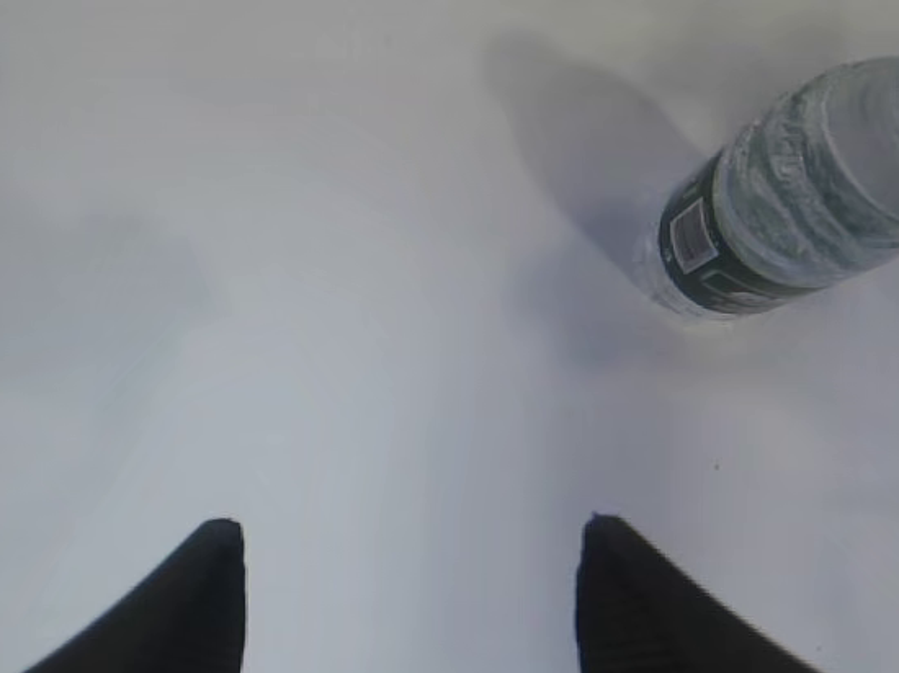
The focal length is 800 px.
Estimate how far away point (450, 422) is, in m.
0.33
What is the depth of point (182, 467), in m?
0.33
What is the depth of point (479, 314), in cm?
33.8
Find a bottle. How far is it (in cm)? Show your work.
Pixel: (805, 205)
Opposite edges: (762, 118), (831, 285)
Apparent size = √((831 - 762)² + (285 - 118)²) = 181 px
Physical size ≈ 5.6 cm
Depth = focal length × physical size / apparent size = 800 × 5.6 / 181 = 24.8 cm
